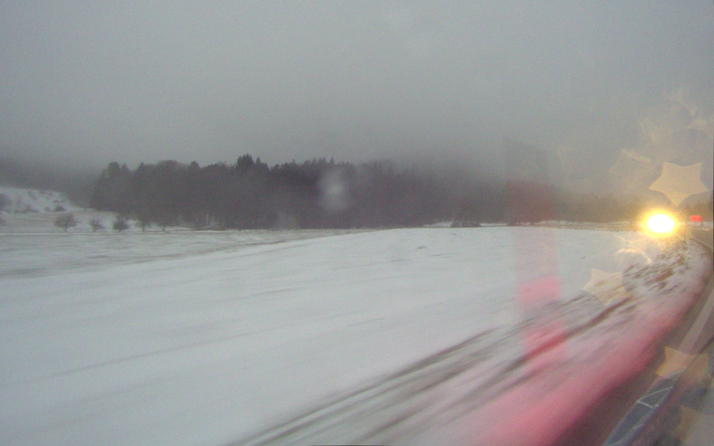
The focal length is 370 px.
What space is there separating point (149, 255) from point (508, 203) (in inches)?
859

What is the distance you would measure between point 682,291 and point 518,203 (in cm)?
715

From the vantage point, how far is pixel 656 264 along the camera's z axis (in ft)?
47.2

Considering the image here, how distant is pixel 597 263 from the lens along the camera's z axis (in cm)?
1628

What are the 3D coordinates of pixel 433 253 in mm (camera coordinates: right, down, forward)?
(4775, 1960, 21805)

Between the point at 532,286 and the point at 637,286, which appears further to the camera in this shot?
the point at 532,286

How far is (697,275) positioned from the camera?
34.2ft

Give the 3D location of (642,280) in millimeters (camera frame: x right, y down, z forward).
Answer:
(8527, 1729, 10830)

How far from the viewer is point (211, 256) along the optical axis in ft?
66.9

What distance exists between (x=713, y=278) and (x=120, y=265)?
21.1 m

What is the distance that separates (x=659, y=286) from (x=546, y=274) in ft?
14.3

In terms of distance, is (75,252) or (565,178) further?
(75,252)

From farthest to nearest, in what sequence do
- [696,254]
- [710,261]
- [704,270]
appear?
[696,254] > [710,261] > [704,270]

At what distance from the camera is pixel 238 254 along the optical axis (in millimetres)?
20974

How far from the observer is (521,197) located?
3.85 metres

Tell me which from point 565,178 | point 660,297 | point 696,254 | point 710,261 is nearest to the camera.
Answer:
point 565,178

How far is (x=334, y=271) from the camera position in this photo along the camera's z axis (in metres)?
14.9

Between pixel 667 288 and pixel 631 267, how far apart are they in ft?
21.2

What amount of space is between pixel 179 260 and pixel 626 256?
875 inches

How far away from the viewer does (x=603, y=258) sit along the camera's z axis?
18590 mm

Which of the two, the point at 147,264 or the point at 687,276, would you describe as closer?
the point at 687,276

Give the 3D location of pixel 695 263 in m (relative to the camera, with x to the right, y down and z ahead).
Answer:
(12.01, 1.52, 12.93)

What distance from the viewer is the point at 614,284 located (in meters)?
10.4
